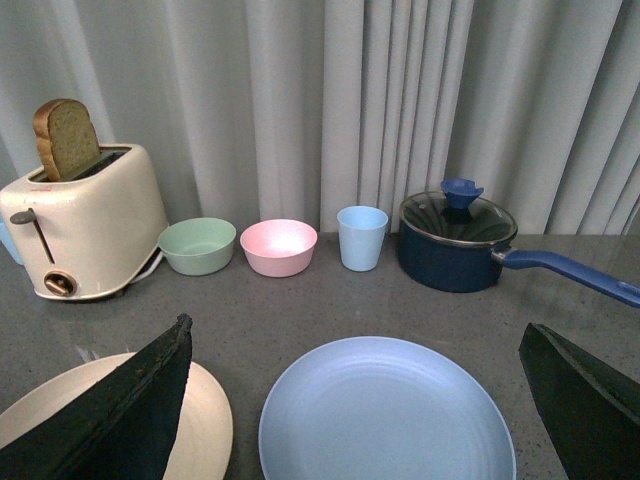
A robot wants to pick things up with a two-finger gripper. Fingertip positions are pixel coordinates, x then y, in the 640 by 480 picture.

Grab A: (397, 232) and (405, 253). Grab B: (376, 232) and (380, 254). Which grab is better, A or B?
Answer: B

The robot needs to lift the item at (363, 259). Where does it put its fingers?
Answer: [[332, 240], [387, 247]]

